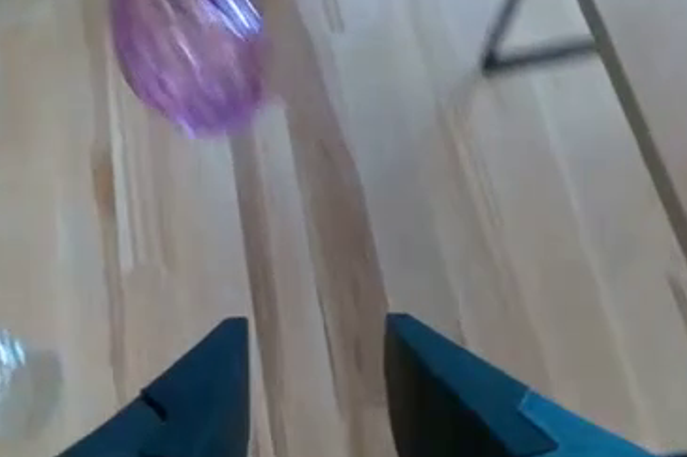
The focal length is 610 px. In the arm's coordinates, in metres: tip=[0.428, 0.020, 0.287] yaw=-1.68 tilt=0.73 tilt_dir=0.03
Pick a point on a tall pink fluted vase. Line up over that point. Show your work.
Tall pink fluted vase: at (187, 31)
Going straight down, the gripper lands at: (336, 431)
Error right in the picture ≈ -0.046 m
Error up in the picture ≈ 0.124 m
Picture right, in the arm's axes = (cos(yaw), sin(yaw)) = (cos(-1.68), sin(-1.68)) = (-0.109, -0.994)
Picture up, in the arm's axes = (-sin(yaw), cos(yaw)) = (0.994, -0.109)
Move = error right · picture right + error up · picture up = -0.046 · (-0.109, -0.994) + 0.124 · (0.994, -0.109) = (0.128, 0.032) m
Target = tip + move = (0.428, 0.020) + (0.128, 0.032) = (0.556, 0.052) m
Length of the move = √(0.128² + 0.032²) = 0.132 m
Lined up already (within 0.02 m)? 0.132 ≥ 0.02, so no
